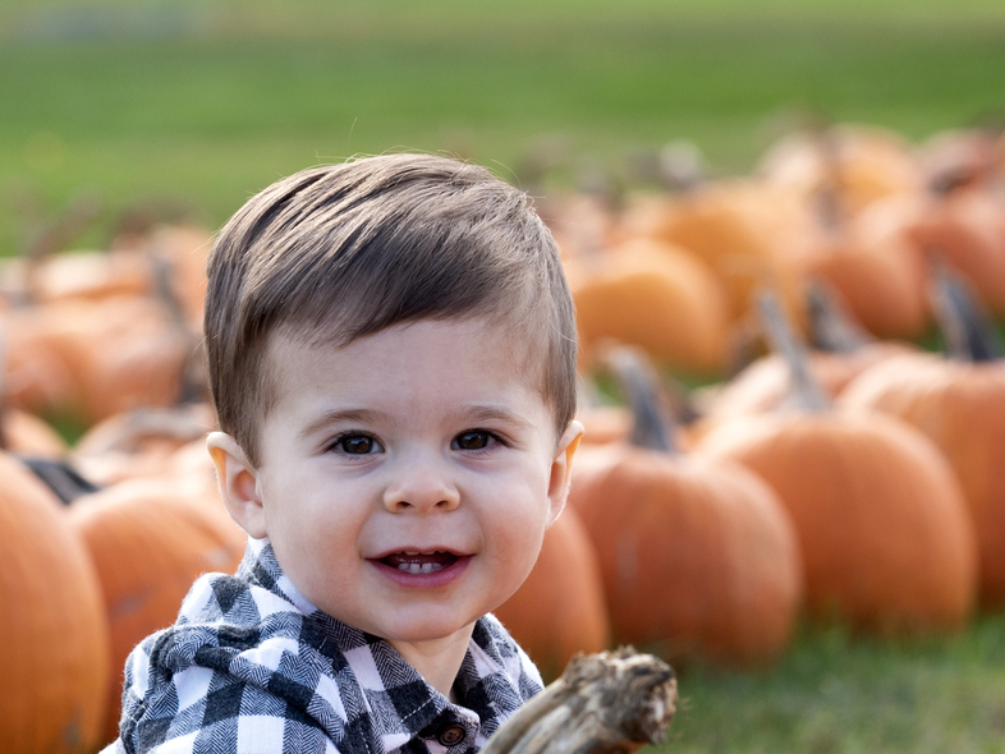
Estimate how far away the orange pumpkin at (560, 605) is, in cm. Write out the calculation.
Edge pixels: (542, 543), (607, 647)
Actual size ≈ 24.5 cm
Size in the image = √((607 − 542)² + (647 − 543)²) = 123 px
Focal length ≈ 2490 px
Distance = focal length × actual size ÷ size in the image = 2490 × 24.5 ÷ 123 = 496.0 cm
